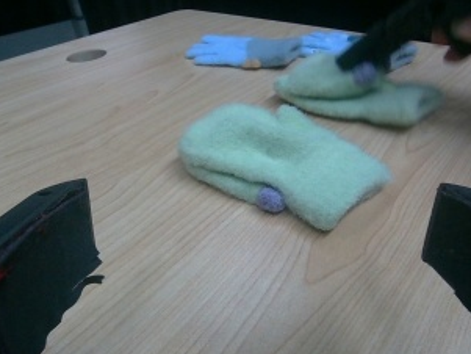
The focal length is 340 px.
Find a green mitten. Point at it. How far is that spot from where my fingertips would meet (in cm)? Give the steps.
Where the fingertips would meet: pixel (255, 204), depth ≈ 11.4 cm
Green mitten: pixel (252, 152), depth ≈ 19.9 cm
Forward = object depth - fingertip depth = 19.9 - 11.4 = 8.5 cm
Right of the fingertips ≈ 0.5 cm
Down from the fingertips ≈ -2.5 cm
Total distance = √(forward² + right² + down²) = √(8.5² + 0.5² + (-2.5)²) = 8.9 cm
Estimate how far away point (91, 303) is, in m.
0.15
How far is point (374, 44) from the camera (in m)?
0.23
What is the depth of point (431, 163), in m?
0.21
